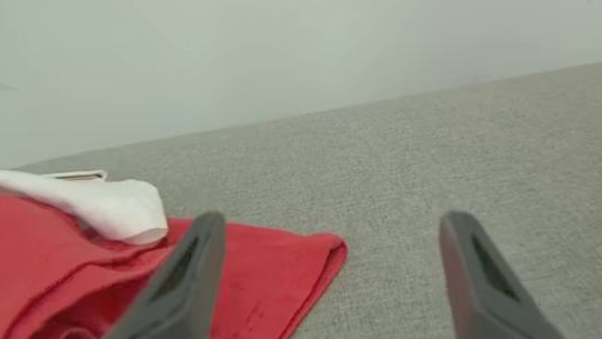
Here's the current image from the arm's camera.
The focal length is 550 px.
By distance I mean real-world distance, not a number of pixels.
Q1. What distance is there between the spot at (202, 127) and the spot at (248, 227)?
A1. 0.319 m

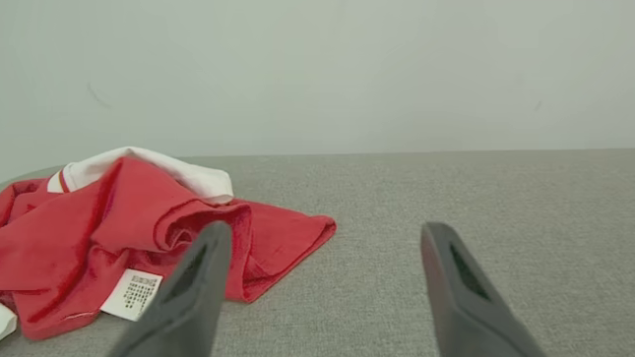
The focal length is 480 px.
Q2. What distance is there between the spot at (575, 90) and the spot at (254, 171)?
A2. 0.455 m

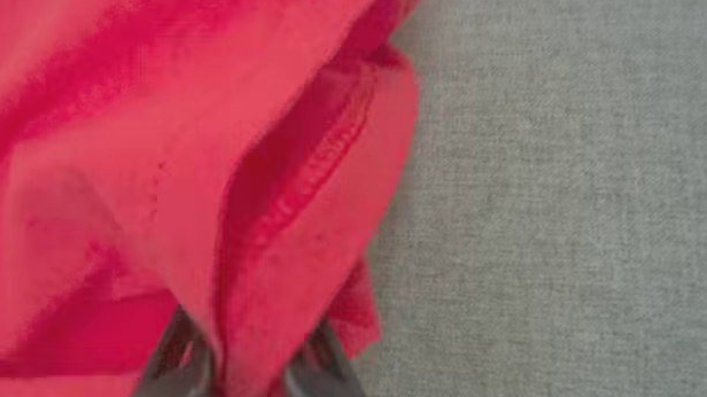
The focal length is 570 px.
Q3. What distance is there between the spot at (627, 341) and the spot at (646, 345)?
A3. 0.004 m

